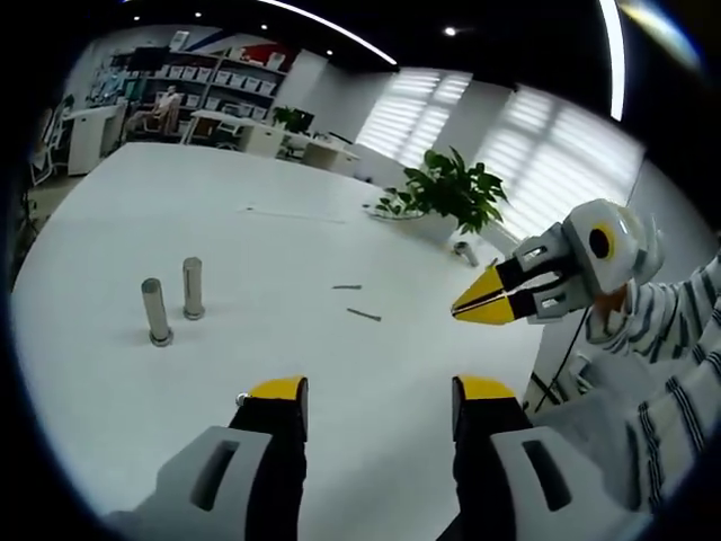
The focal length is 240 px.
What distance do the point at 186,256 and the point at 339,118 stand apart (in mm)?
5059

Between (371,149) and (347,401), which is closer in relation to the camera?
(347,401)

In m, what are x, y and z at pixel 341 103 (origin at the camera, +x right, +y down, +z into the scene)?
(-0.746, -3.697, 4.119)

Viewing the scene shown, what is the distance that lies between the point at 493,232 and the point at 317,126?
4.442 m

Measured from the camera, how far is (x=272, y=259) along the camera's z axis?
34.1 cm

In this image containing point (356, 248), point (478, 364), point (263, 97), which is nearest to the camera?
point (478, 364)

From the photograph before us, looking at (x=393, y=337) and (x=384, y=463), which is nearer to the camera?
(x=384, y=463)

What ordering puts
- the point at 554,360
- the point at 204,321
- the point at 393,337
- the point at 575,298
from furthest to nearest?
the point at 554,360, the point at 393,337, the point at 204,321, the point at 575,298

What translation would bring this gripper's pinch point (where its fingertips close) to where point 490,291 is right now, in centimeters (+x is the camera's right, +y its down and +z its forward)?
(8.8, -4.5, 6.0)

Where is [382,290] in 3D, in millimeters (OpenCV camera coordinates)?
(11, 28, 423)

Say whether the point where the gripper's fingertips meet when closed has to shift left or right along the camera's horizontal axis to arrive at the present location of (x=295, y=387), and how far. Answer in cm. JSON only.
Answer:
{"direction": "left", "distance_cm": 3.8}

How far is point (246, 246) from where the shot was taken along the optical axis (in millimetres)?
334

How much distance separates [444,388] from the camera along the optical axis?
11.23 inches

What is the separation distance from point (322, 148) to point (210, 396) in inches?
143.23

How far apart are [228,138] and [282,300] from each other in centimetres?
448.6

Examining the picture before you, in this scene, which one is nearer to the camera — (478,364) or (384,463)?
(384,463)

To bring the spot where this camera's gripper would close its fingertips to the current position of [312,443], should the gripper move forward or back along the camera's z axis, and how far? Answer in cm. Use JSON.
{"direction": "forward", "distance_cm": 4.3}

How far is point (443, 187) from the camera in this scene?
77.7cm

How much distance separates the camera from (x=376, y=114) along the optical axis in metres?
3.449

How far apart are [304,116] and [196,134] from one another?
7.307ft

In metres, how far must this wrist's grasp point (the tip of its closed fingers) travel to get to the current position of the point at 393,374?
0.168

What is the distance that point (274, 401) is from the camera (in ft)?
0.247

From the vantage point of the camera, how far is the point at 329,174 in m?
1.091

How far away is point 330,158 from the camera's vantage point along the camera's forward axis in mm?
2963

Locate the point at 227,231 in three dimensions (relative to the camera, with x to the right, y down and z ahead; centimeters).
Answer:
(-25.1, -7.2, 33.7)

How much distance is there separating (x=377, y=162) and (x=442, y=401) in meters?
3.665

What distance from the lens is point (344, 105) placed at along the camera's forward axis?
13.332 feet
